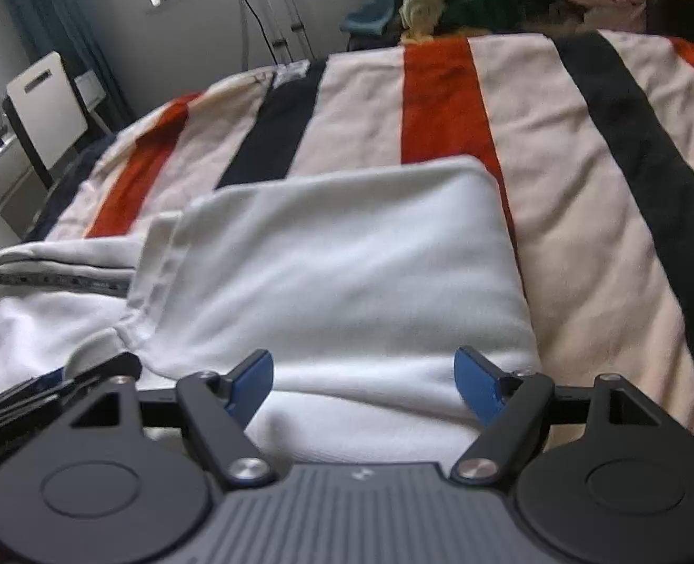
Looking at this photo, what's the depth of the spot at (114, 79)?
153.9 cm

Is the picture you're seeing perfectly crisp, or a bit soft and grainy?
A bit soft and grainy.

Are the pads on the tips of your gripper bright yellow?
No, they're blue.

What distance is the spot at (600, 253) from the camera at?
23.3 cm

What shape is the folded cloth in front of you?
It is roughly rectangular with rounded corners.

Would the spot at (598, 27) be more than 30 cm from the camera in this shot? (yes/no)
Yes

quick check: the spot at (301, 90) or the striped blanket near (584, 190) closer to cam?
The striped blanket near (584, 190)

